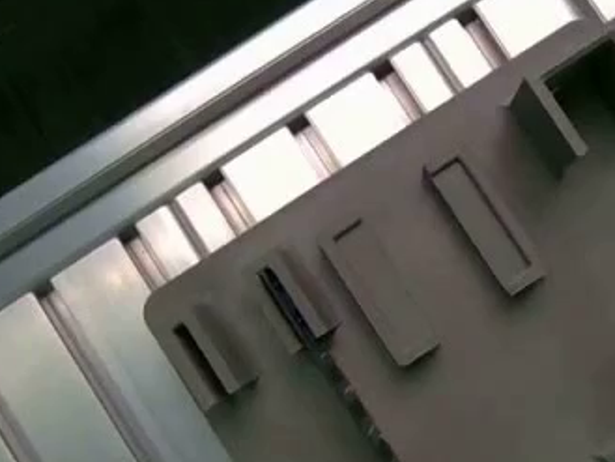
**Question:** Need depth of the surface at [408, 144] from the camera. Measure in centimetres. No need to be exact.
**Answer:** 28 centimetres

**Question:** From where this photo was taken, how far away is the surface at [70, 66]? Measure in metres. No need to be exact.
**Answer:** 1.18 metres

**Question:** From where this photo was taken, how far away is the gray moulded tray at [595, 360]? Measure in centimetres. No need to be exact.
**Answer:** 26 centimetres

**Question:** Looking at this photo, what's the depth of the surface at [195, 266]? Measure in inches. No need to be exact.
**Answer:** 11 inches

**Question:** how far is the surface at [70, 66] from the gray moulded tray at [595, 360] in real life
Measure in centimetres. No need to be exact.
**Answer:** 107 centimetres

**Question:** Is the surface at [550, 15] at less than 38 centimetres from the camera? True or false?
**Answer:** true

